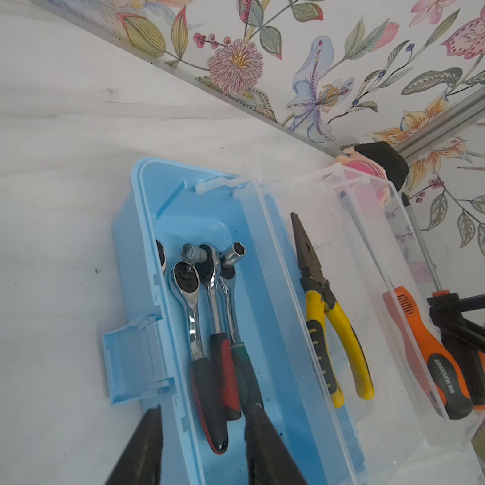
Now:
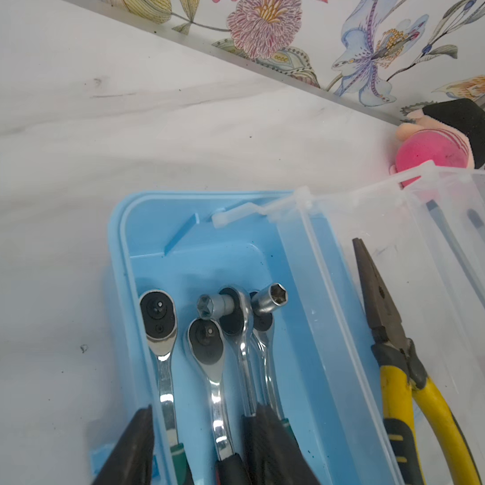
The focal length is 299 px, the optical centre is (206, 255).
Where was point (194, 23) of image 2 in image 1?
[182, 61]
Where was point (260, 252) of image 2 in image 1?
[227, 228]
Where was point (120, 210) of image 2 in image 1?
[139, 164]
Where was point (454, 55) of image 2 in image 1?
[375, 109]
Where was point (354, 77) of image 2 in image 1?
[303, 117]
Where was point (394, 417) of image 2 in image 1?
[312, 319]
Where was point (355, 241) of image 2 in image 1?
[292, 214]
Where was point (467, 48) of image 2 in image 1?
[383, 105]
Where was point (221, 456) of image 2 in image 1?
[194, 358]
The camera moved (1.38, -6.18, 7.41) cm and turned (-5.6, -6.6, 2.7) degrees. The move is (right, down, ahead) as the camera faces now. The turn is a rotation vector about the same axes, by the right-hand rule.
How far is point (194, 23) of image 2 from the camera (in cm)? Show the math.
Same point in image 1: (182, 61)
Lens distortion: small, but non-square pixels can throw off triangulation
Depth by eye ≈ 34.5 cm
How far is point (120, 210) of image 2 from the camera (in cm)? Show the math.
Same point in image 1: (139, 164)
Lens distortion: small, but non-square pixels can throw off triangulation
Depth by eye ≈ 14.4 cm
